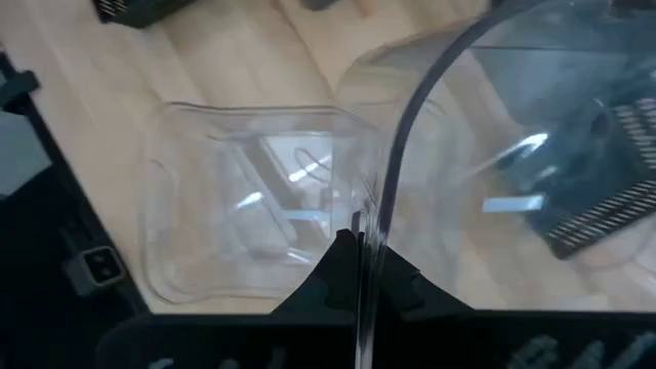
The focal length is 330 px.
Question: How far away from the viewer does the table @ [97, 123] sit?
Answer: 419 mm.

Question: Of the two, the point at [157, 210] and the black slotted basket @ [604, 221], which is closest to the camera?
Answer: The black slotted basket @ [604, 221].

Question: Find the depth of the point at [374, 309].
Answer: 77 mm.

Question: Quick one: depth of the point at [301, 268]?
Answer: 396 mm.

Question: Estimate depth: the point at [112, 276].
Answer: 390 mm.

